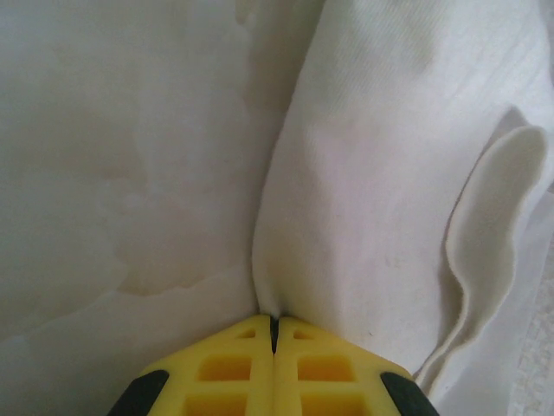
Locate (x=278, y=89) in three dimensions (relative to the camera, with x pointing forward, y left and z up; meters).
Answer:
(0.086, -0.002, 0.030)

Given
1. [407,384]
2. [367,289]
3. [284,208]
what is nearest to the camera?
[407,384]

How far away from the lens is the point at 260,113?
0.083 m

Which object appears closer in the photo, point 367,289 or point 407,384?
point 407,384

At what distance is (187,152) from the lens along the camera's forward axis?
7.3 centimetres

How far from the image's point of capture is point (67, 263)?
6.2 cm

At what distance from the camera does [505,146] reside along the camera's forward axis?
143mm

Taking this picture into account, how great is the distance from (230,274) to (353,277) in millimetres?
39

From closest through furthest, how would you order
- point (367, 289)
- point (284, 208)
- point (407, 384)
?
1. point (407, 384)
2. point (284, 208)
3. point (367, 289)

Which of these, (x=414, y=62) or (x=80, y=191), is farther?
(x=414, y=62)

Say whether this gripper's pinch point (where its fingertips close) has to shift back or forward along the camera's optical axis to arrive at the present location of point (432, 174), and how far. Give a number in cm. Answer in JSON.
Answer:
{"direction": "forward", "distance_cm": 3.0}

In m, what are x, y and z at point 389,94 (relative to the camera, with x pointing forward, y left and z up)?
(0.097, -0.034, 0.033)

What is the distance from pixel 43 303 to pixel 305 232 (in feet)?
0.183

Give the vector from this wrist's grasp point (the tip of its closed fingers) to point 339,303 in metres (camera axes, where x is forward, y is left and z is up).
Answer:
(0.000, -0.018, 0.009)

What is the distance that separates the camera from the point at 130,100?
6.4 centimetres

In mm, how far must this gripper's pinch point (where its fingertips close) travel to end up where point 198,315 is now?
24

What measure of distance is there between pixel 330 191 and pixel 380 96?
32mm

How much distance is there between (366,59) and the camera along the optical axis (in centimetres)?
8.6

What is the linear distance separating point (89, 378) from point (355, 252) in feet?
0.241

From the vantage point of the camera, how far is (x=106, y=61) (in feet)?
0.200

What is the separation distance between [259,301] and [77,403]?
45 millimetres

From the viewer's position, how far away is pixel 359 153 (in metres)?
0.096

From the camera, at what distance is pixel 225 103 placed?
0.253 feet

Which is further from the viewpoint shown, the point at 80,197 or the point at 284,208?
the point at 284,208

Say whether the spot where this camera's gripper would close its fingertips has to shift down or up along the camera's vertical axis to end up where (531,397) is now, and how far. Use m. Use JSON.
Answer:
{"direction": "down", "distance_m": 0.145}

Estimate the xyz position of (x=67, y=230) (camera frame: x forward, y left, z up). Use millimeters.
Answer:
(61, 37, -4)

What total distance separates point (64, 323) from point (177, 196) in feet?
0.106
